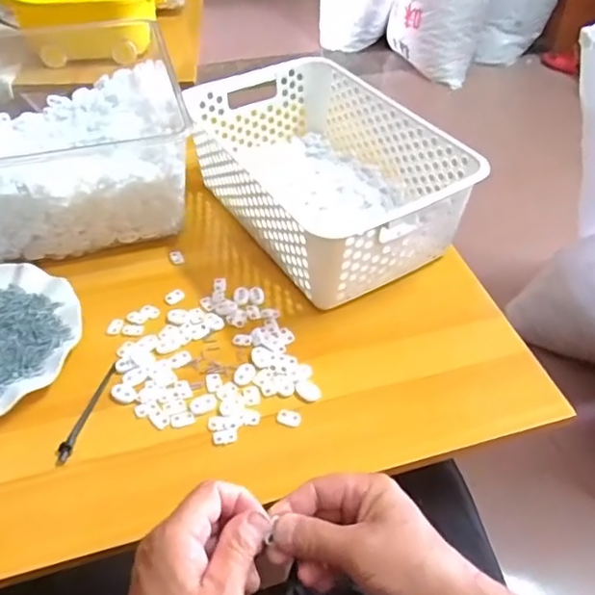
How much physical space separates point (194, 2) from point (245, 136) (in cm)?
56.0

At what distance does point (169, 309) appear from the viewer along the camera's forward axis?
57.7cm

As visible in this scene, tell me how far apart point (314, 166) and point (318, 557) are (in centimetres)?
47.5

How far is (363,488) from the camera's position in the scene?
38.4cm

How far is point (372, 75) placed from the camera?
2144 millimetres

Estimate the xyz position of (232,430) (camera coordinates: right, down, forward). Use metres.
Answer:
(-0.054, 0.111, 0.482)

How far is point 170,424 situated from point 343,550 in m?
0.20

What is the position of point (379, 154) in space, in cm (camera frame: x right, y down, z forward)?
(9.7, -16.9, 68.7)

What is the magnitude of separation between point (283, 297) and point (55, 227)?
9.49 inches

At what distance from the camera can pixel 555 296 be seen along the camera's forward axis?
112.8cm

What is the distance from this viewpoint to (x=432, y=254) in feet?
2.02

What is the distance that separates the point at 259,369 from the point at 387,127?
1.061 feet

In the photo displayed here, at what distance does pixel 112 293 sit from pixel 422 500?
366mm

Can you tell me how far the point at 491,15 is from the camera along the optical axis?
1951mm

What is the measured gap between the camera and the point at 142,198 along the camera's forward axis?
1.933ft

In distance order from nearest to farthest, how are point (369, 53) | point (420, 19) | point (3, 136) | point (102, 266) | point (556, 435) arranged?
point (102, 266) → point (3, 136) → point (556, 435) → point (420, 19) → point (369, 53)

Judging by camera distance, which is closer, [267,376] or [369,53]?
[267,376]

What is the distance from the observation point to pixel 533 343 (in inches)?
47.27

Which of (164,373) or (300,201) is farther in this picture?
(300,201)

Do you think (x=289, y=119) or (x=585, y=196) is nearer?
(x=289, y=119)

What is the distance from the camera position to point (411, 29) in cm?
194.7

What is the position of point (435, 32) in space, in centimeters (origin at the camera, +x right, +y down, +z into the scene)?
(45.8, -88.0, 192.7)

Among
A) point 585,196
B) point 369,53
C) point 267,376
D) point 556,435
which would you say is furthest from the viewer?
point 369,53
